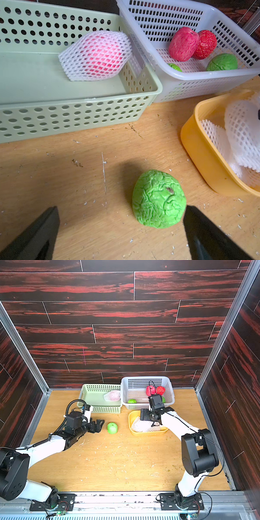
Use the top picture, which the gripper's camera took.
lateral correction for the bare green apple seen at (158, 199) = right
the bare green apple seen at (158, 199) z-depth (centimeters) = 16.6
